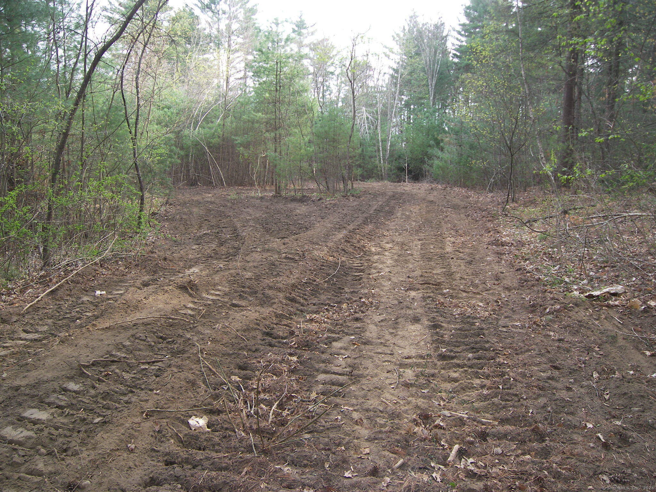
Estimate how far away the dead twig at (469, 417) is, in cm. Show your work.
Opposite edges: (440, 412), (497, 423)
True size ≈ 37.7 cm
Size in the image = √((497 − 440)² + (423 − 412)²) = 58 px
Focal length ≈ 450 px
Depth = focal length × true size / size in the image = 450 × 37.7 / 58 = 292.5 cm
